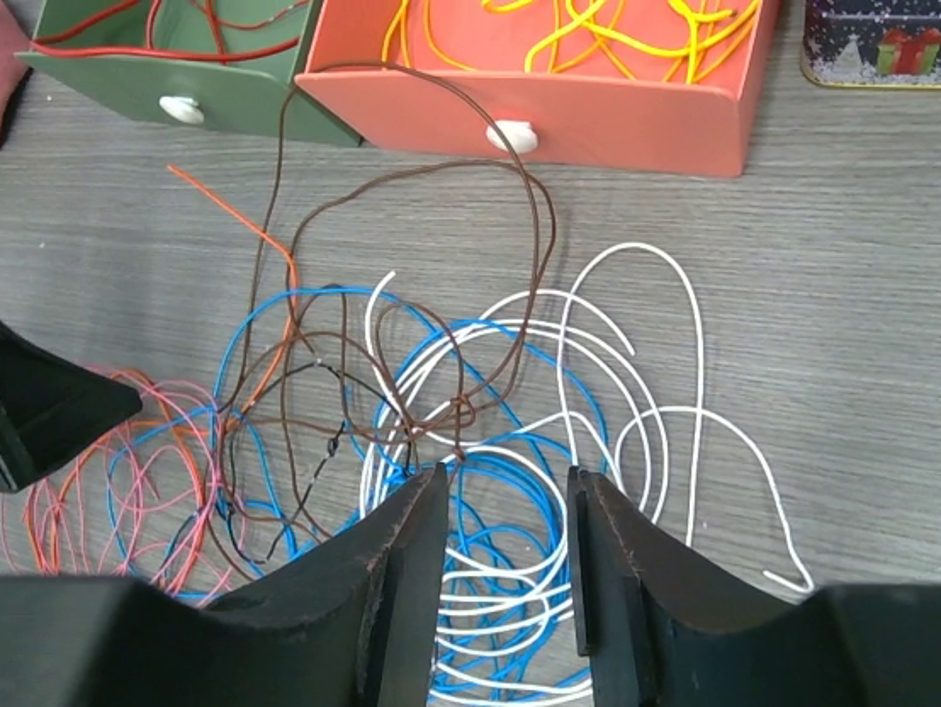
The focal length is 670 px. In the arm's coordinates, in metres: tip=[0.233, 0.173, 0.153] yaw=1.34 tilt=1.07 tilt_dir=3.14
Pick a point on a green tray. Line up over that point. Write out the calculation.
Green tray: at (240, 94)
Going straight down, the gripper lands at: (638, 497)
Error right in the image ≈ -0.174 m
Error up in the image ≈ 0.188 m
Image right, in the arm's axes = (cos(yaw), sin(yaw)) = (cos(1.34), sin(1.34)) = (0.229, 0.973)
Image up, in the arm's axes = (-sin(yaw), cos(yaw)) = (-0.973, 0.229)
Move = error right * image right + error up * image up = -0.174 * (0.229, 0.973) + 0.188 * (-0.973, 0.229) = (-0.223, -0.126) m
New position = tip + move = (0.233, 0.173) + (-0.223, -0.126) = (0.010, 0.047) m
Length of the move = sqrt((-0.223)^2 + (-0.126)^2) = 0.256 m
Lined up to begin with (within 0.02 m)? 0.256 >= 0.02, so no
